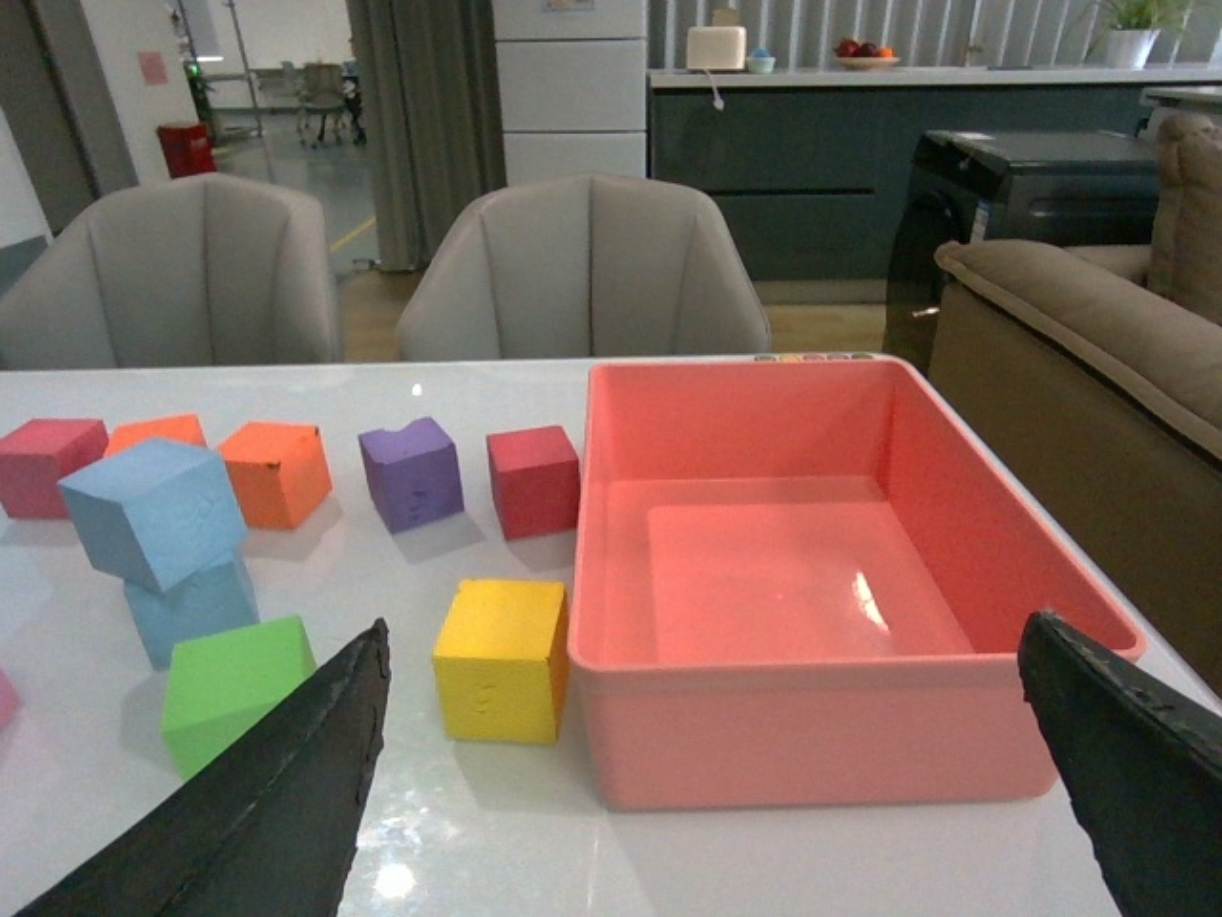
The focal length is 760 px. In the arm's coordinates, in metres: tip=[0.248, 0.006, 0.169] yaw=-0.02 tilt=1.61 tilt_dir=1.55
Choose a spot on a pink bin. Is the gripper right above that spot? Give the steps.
Pink bin: at (802, 717)
Going straight down, the gripper lands: below the image
Gap right in the image ≈ 0.069 m
Gap up in the image ≈ 0.166 m
Image right, in the arm's axes = (cos(yaw), sin(yaw)) = (cos(-0.02), sin(-0.02)) = (1.000, -0.020)
Image up, in the arm's axes = (-sin(yaw), cos(yaw)) = (0.020, 1.000)
Move = gap right × image right + gap up × image up = 0.069 × (1.000, -0.020) + 0.166 × (0.020, 1.000) = (0.072, 0.165) m
New position = tip + move = (0.248, 0.006) + (0.072, 0.165) = (0.320, 0.171) m
Distance to move = √(0.072² + 0.165²) = 0.180 m
Lined up (within 0.02 m)? 0.180 ≥ 0.02, so no
